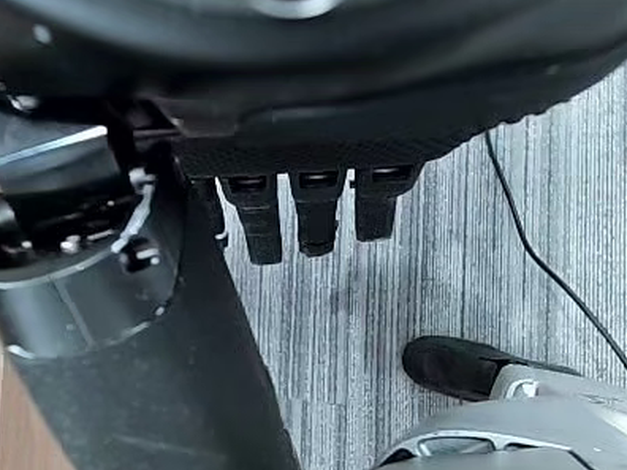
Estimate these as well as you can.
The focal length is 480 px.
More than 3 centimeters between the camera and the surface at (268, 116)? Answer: Yes.
